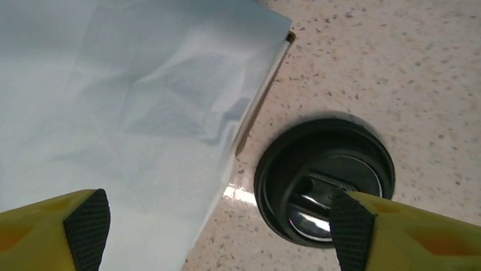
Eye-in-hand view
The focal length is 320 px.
Where should a robot be, left or right of the lid, to push it away from the side edge of the picture it's nearest?
a. right b. left
Answer: a.
If horizontal pixel positions are counted from the image's right edge, is the lid's value larger or smaller than the gripper's?
a. smaller b. larger
Answer: a.
